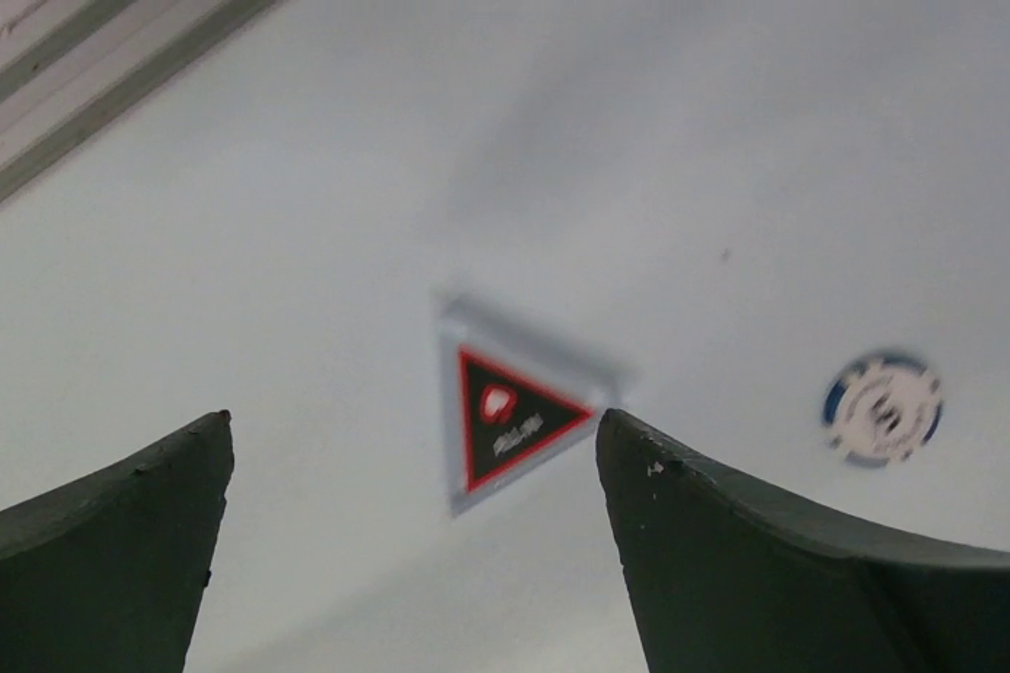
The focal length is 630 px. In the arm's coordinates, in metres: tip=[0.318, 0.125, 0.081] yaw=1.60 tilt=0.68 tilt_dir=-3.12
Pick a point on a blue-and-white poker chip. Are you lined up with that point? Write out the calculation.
Blue-and-white poker chip: at (882, 401)
Where the gripper would land, going straight down: (411, 368)
Offset right in the picture ~ 0.166 m
Offset up in the picture ~ -0.012 m
Picture right, in the arm's axes = (cos(yaw), sin(yaw)) = (cos(1.60), sin(1.60)) = (-0.029, 1.000)
Picture up, in the arm's axes = (-sin(yaw), cos(yaw)) = (-1.000, -0.029)
Move = offset right * picture right + offset up * picture up = 0.166 * (-0.029, 1.000) + (-0.012) * (-1.000, -0.029) = (0.007, 0.166) m
New position = tip + move = (0.318, 0.125) + (0.007, 0.166) = (0.325, 0.291) m
Distance to move = sqrt(0.007**2 + 0.166**2) = 0.166 m
Lined up (within 0.02 m)? 0.166 >= 0.02, so no
